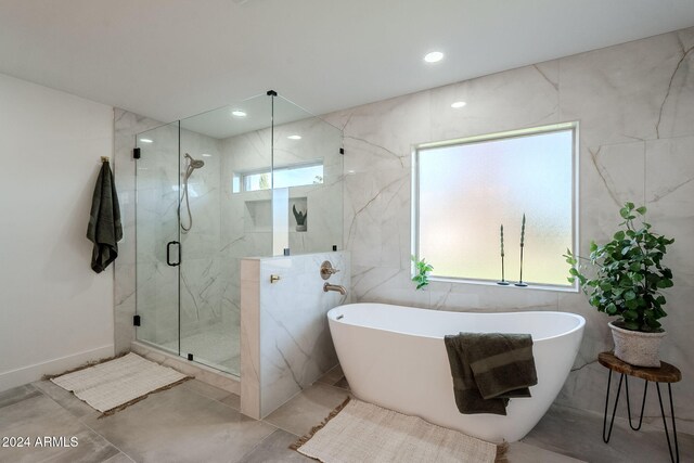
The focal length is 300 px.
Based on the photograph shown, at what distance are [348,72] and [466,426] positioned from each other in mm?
2464

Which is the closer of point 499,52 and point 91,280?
point 499,52

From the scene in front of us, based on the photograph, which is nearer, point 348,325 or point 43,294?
point 348,325

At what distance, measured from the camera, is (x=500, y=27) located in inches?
69.2

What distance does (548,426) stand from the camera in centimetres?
183

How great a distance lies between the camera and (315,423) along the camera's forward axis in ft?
6.09

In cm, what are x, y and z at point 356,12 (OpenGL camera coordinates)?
(5, 120, -164)

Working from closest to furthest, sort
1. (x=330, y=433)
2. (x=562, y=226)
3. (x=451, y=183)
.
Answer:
1. (x=330, y=433)
2. (x=562, y=226)
3. (x=451, y=183)

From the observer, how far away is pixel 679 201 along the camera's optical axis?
5.83ft

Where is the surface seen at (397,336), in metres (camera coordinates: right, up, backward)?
(0.31, -0.64, -1.83)

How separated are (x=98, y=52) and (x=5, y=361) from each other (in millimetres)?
2357

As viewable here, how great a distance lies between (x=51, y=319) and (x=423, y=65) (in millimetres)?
3578

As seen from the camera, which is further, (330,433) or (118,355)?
(118,355)

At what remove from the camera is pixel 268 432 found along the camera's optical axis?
1776 millimetres

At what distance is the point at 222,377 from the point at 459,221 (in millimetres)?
2277

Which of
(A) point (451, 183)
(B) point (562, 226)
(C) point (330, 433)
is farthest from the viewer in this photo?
(A) point (451, 183)

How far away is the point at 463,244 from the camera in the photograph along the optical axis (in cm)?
257

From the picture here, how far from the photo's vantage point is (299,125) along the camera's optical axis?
7.97 feet

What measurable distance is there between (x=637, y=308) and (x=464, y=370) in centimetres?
100

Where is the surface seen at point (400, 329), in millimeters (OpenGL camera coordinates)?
(445, -808, -2479)

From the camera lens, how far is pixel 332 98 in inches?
105

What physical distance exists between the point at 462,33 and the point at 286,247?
179cm

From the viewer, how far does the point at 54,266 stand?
8.19 ft
